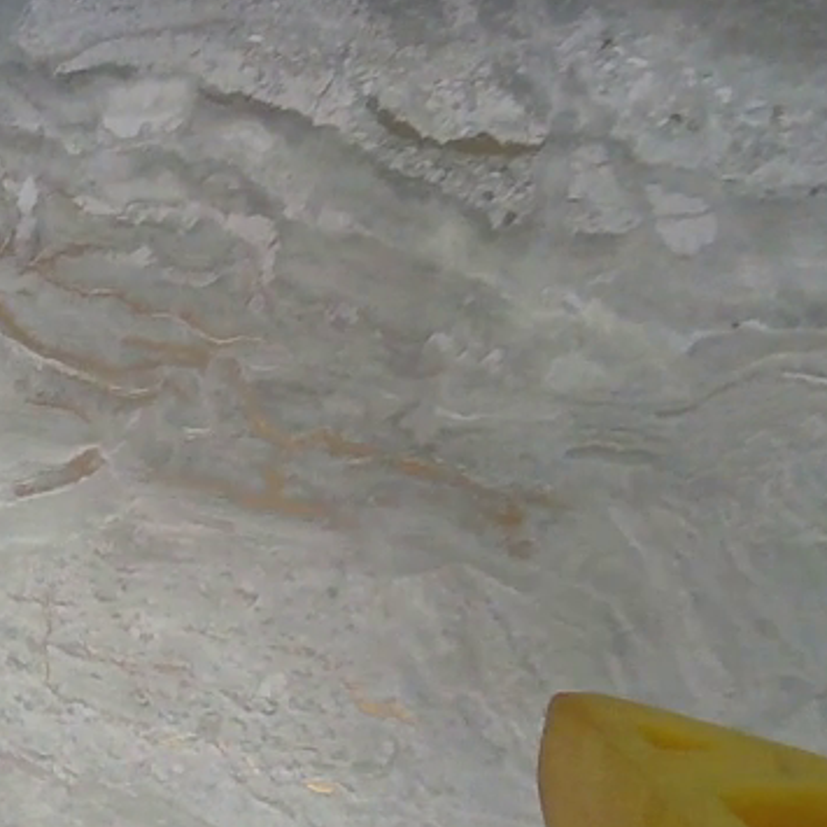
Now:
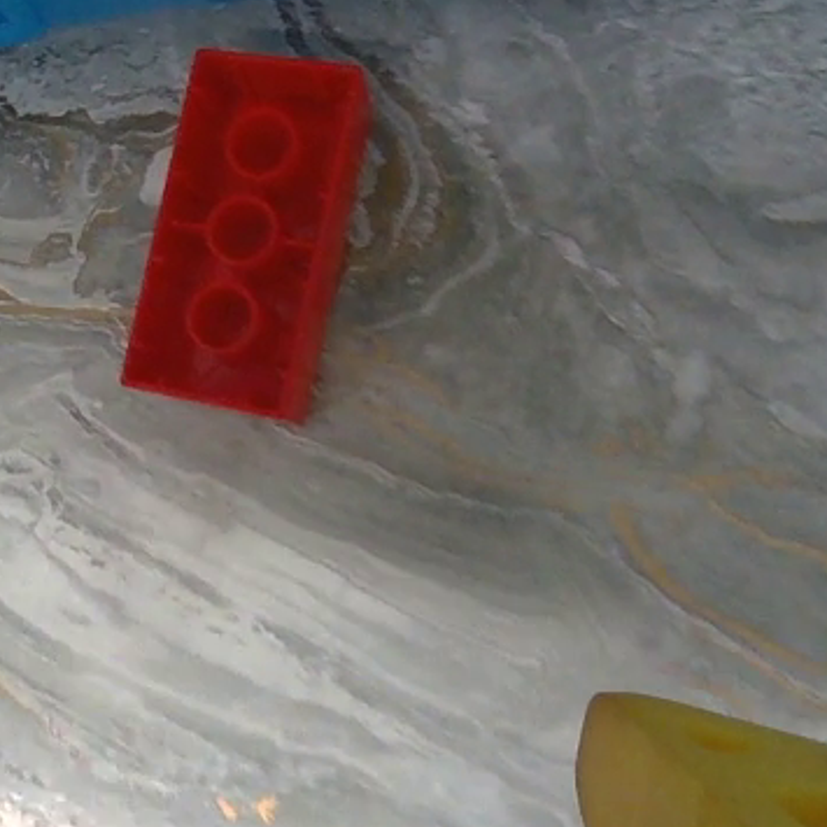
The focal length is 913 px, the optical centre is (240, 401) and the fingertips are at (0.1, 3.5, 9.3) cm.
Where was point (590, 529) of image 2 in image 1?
out of view
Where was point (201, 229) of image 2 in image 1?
out of view
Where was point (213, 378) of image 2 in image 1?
out of view
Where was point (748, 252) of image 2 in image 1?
[52, 99]
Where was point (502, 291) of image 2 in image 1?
out of view
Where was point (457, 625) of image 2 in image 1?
out of view
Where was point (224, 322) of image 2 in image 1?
out of view
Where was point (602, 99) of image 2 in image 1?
out of view
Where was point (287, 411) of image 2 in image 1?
out of view
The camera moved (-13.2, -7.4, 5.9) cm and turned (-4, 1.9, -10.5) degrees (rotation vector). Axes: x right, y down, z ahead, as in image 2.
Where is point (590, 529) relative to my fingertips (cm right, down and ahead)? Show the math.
Same point in image 1: out of view, so can't triangulate
Depth by eye ≈ 16.7 cm
Right of the camera = (x - centre x) × depth / focal length = (590 - 240) × 16.7 / 913 = 6.4 cm
Down from the camera = (y - centre y) × depth / focal length = (529 - 401) × 16.7 / 913 = 2.3 cm
Offset = (right, down, depth) - fingertips = (6.4, 2.3, 16.7) - (0.1, 3.5, 9.3) = (6.3, -1.2, 7.4) cm
Between the fingers? no
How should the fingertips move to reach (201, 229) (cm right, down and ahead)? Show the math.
Same point in image 1: out of view, so can't triangulate
Depth by eye ≈ 16.7 cm
Right of the camera = (x - centre x) × depth / focal length = (201 - 240) × 16.7 / 913 = -0.7 cm
Down from the camera = (y - centre y) × depth / focal length = (229 - 401) × 16.7 / 913 = -3.1 cm
Offset = (right, down, depth) - fingertips = (-0.7, -3.1, 16.7) - (0.1, 3.5, 9.3) = (-0.8, -6.6, 7.4) cm
Between the fingers? no
